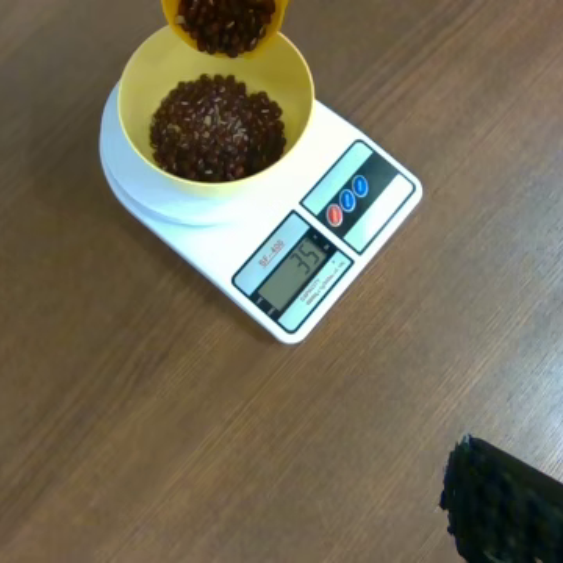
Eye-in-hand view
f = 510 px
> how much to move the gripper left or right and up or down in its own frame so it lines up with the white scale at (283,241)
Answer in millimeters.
right: 44, down: 56
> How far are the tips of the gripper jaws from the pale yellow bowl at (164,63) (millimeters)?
302
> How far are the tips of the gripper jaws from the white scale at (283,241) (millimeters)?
264
